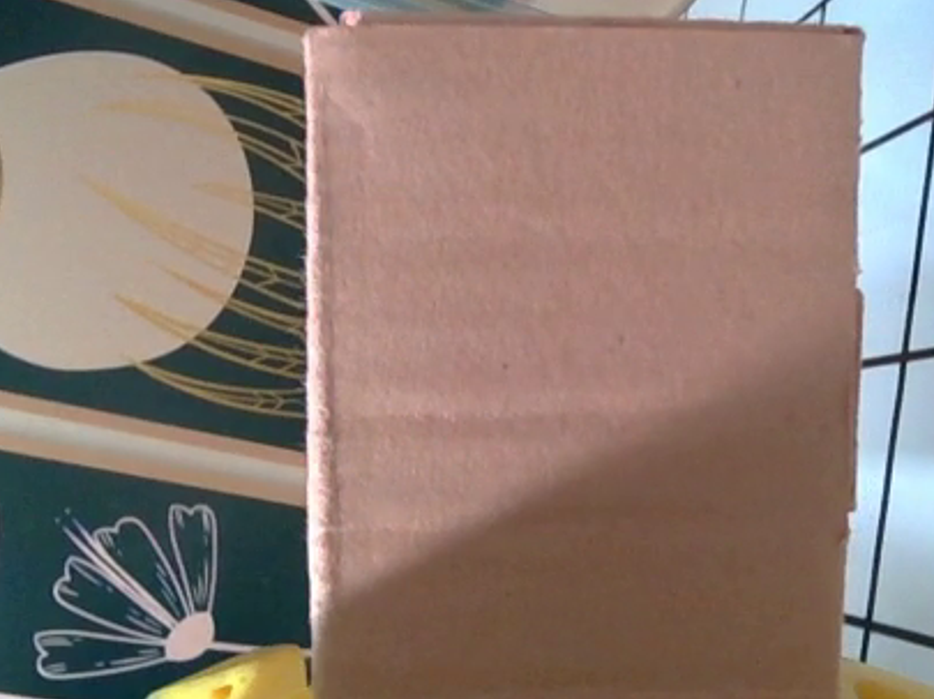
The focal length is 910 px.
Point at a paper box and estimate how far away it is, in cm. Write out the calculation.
Location: (586, 324)
Endpoints: (312, 472), (852, 472)
Size in the image = 852 - 312 = 540 px
Real size ≈ 4.1 cm
Distance = focal length * real size / size in the image = 910 * 4.1 / 540 = 6.9 cm
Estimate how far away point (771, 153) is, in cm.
6.8
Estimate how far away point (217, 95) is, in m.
0.738
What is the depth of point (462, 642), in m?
0.069
